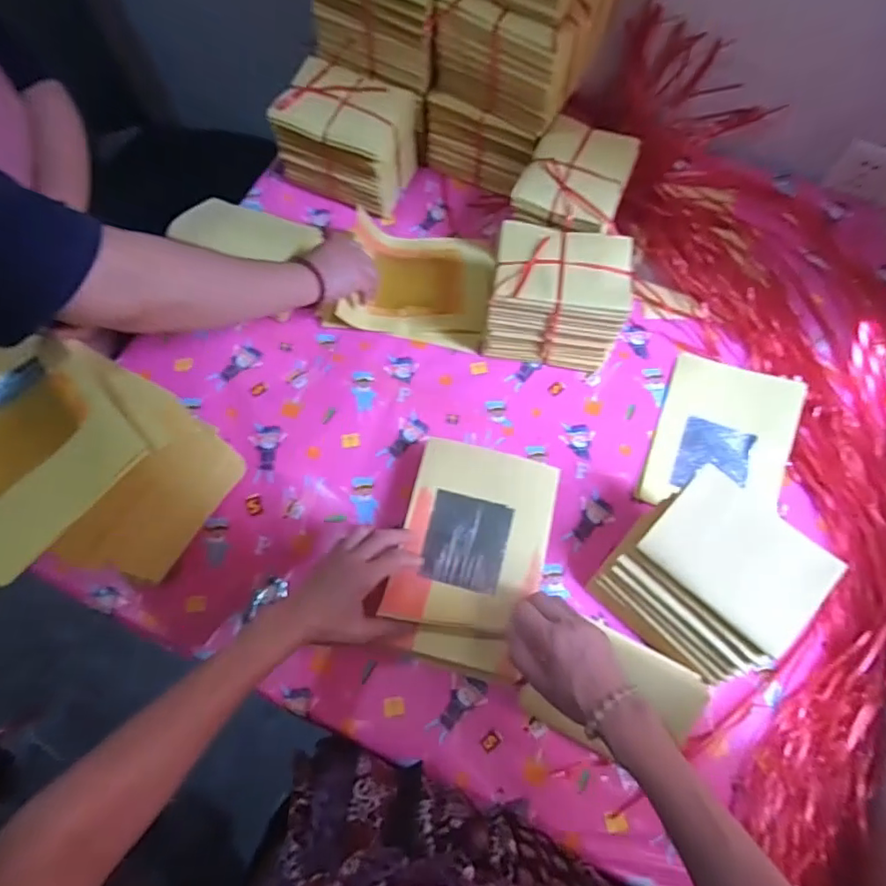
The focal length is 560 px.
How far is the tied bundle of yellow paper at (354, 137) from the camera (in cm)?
80.6
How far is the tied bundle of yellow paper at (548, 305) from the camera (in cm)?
71.5
